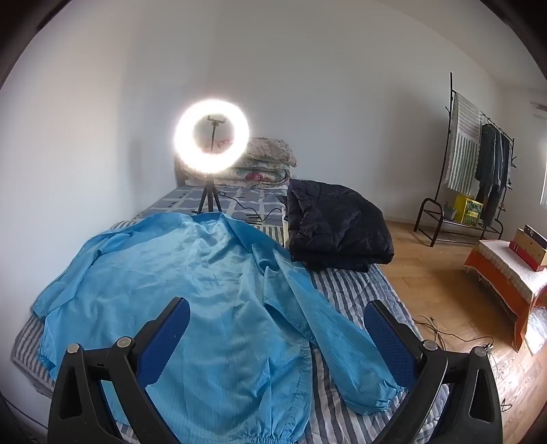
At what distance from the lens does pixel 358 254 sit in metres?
0.532

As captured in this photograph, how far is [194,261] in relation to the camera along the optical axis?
597 millimetres

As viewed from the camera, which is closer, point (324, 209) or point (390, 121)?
point (324, 209)

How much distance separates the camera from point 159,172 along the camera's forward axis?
112.1cm

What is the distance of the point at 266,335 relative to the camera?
14.69 inches

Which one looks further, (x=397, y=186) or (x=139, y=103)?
(x=397, y=186)

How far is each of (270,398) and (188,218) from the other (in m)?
0.719

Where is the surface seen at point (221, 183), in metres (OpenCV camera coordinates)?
(-0.389, -0.361, 1.411)

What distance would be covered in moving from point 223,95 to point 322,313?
6.445 feet

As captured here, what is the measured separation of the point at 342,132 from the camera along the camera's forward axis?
1762 millimetres

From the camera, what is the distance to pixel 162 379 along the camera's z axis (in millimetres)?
263

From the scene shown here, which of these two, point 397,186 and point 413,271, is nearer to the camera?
point 413,271

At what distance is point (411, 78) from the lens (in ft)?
4.615

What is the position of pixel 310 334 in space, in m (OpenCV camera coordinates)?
(0.069, 0.201, 0.390)

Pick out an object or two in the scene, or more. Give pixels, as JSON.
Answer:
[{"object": "clothes rack", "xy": [479, 164]}]

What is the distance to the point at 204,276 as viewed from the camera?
0.543 m

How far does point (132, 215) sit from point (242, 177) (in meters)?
0.768

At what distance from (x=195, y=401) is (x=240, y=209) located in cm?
88.8
